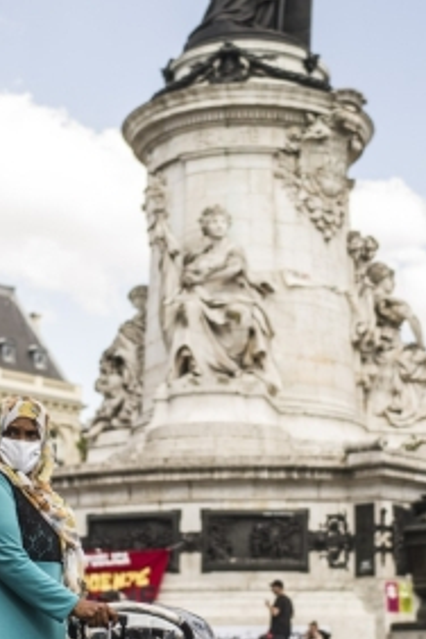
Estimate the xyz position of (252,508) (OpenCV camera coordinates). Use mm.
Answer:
(654, 3119, 24424)

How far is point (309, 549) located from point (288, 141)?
7.87 metres

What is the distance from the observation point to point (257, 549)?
2440 centimetres

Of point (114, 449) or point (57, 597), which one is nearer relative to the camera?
point (57, 597)

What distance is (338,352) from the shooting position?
27454 millimetres

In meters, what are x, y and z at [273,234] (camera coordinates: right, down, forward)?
(1.11, -1.57, 27.41)

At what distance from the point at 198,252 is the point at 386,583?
22.7 ft

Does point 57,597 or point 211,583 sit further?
point 211,583

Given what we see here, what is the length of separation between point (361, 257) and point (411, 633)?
8403mm

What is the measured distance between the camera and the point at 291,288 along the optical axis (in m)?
27.1

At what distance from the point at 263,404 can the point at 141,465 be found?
8.17ft

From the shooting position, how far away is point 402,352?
2928cm

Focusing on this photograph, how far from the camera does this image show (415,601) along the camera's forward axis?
2429cm

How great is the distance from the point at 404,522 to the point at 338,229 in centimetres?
618

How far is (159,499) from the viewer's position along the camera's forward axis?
24803mm

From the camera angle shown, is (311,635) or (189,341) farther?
(189,341)

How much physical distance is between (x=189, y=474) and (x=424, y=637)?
4.63m

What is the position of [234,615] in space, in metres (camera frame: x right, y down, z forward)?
(0.35, 4.74, 23.74)

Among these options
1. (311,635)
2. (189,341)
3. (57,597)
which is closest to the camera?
(57,597)

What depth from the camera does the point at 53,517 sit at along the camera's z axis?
6209mm

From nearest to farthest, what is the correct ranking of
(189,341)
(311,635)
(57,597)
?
(57,597) → (311,635) → (189,341)

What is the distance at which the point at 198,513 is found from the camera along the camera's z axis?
24.4m

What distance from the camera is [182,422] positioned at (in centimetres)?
2576
